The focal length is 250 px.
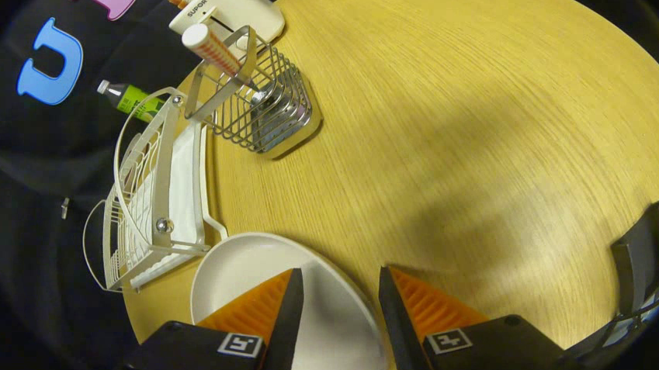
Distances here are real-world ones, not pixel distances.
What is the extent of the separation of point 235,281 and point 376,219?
5.43 inches

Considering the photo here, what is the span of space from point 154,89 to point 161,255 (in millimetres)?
663

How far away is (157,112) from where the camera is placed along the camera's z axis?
0.40m

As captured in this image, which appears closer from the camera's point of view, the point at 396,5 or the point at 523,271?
the point at 523,271

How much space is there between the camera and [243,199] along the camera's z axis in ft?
0.77

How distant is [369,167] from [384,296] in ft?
0.31

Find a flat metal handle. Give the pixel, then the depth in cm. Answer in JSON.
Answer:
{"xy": [222, 91], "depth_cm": 13.3}

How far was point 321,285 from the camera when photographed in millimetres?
155

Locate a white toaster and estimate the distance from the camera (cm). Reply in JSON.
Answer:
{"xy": [230, 5], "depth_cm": 22.8}

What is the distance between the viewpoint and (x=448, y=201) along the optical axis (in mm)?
132

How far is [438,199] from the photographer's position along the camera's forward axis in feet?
0.44

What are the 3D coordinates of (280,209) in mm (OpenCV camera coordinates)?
(-40, 23, 203)

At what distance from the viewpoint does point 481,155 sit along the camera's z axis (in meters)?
0.13

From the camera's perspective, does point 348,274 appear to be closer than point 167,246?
Yes

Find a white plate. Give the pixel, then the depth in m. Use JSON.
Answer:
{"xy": [331, 343], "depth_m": 0.138}

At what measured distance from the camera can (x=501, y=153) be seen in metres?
0.12

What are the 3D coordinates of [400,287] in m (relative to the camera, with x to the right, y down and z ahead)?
(0.034, 0.059, 0.113)

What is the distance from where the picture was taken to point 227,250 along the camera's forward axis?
0.20 metres

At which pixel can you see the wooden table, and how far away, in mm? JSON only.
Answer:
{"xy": [459, 118], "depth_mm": 139}

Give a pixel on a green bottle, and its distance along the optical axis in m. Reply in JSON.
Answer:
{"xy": [133, 98], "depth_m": 0.344}

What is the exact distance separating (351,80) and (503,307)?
22.0 centimetres

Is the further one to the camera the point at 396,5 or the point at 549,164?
the point at 396,5

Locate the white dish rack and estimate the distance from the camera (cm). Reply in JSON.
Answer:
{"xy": [156, 211], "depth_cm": 18.2}
